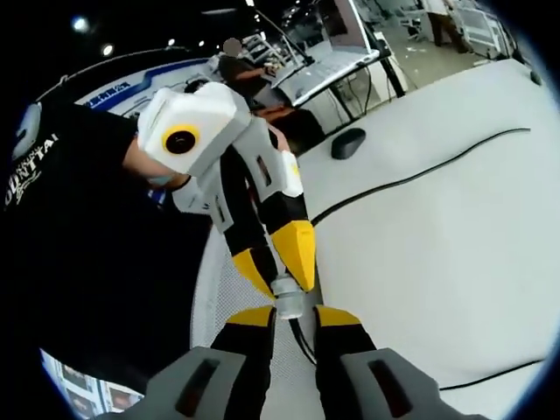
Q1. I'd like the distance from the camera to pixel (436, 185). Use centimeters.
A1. about 22.0 cm

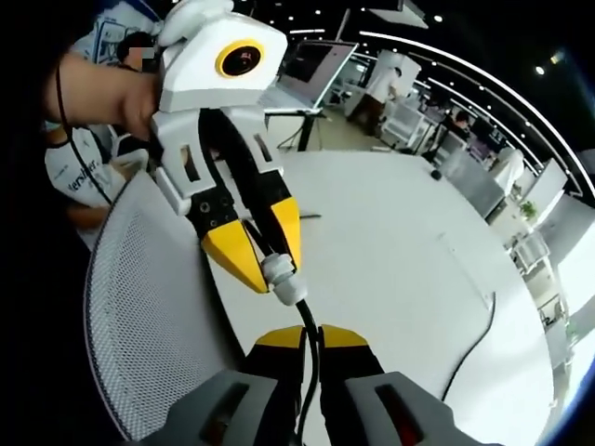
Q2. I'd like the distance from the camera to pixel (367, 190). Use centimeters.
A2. about 53.4 cm

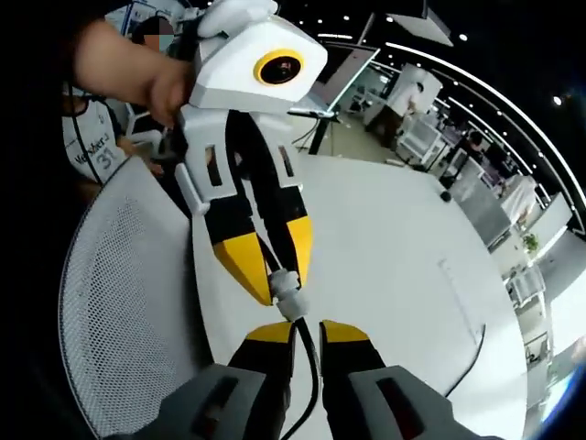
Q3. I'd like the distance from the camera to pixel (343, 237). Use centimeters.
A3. about 39.1 cm

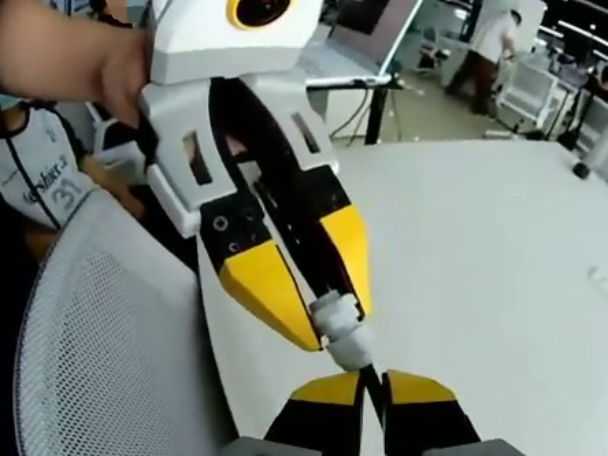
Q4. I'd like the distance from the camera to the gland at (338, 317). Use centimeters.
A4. about 10.9 cm

